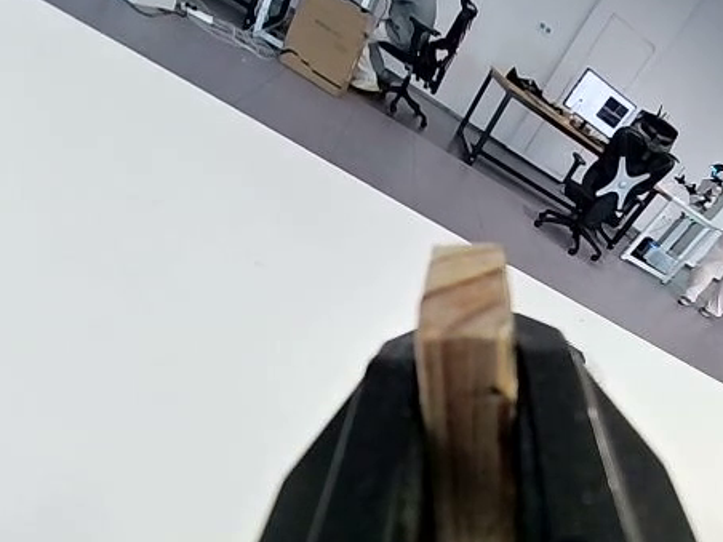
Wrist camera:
The depth of the point at [80, 314] minus the depth of the point at [2, 494] comes out to 7.6 centimetres.
Looking at the point at [487, 400] and the point at [74, 389], the camera sits closer to the point at [487, 400].
When the point at [474, 318] and the point at [175, 454] are compared by distance to the camera, the closer is the point at [474, 318].
The distance between the camera and the point at [42, 408] comes out to 19.7 centimetres.
